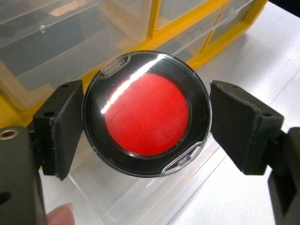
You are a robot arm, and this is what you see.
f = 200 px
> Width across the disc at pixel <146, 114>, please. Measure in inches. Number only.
2.2
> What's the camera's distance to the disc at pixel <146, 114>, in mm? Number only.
89
